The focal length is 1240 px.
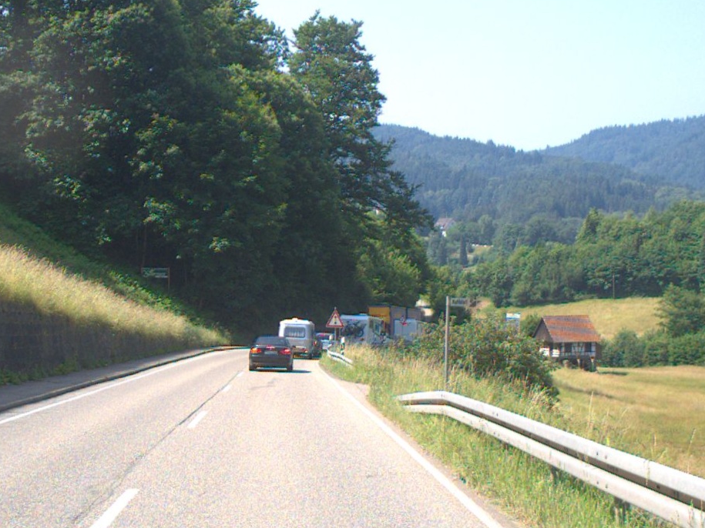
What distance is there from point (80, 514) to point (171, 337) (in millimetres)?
62867

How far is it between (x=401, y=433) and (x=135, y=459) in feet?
17.9

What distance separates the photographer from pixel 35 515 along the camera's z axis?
10197 millimetres

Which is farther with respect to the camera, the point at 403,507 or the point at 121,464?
the point at 121,464

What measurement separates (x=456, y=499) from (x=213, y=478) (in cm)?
287

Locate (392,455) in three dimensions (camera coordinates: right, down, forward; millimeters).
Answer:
(510, 2344, 16017)

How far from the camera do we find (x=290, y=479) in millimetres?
13240

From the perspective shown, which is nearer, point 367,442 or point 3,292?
point 367,442

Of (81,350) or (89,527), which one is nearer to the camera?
(89,527)

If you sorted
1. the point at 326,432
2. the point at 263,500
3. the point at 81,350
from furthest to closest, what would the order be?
the point at 81,350, the point at 326,432, the point at 263,500

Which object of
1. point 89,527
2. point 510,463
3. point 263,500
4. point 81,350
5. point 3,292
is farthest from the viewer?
point 81,350

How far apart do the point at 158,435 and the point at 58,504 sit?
24.7 feet

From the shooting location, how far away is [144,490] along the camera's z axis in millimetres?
12010

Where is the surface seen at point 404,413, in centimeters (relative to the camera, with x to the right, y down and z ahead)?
(88, 243, 2127)

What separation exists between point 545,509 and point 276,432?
369 inches

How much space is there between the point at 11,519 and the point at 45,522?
313mm

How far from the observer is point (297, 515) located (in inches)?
420

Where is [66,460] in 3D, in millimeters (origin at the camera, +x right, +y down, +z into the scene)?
(-3425, 2248, 14640)

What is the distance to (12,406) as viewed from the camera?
23.4 meters

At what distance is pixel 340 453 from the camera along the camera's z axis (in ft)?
52.6

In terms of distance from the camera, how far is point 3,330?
3043 centimetres

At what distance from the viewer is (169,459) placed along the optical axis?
49.2 ft

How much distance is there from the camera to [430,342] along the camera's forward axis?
51.0 m
